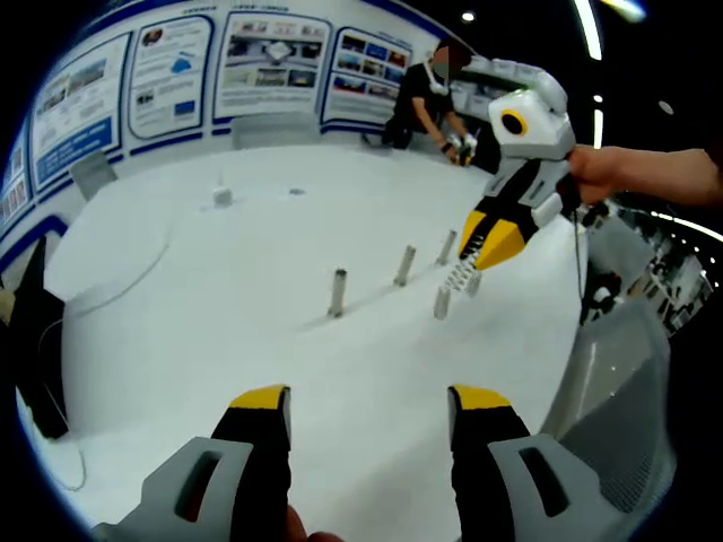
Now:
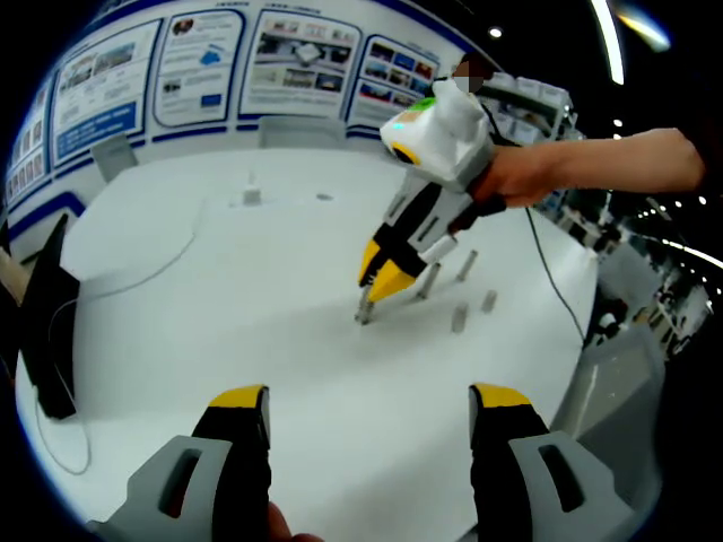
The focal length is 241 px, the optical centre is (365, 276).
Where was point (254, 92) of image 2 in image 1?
[227, 95]
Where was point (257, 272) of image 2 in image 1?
[228, 274]
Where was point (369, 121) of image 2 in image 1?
[346, 114]
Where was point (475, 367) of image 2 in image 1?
[464, 354]
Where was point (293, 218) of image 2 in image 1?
[265, 216]
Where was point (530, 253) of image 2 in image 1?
hidden
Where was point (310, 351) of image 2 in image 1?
[283, 351]
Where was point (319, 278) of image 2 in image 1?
[291, 274]
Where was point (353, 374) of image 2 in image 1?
[329, 371]
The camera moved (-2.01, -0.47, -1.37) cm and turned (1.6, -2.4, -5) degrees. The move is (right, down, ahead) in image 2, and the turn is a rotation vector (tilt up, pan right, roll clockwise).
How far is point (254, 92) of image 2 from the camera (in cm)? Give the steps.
Same point in image 1: (227, 95)
Lens distortion: too large to triangulate
Depth ≈ 136.0 cm
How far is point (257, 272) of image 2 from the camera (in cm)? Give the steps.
Same point in image 1: (228, 274)
Lens distortion: too large to triangulate
Depth ≈ 29.1 cm
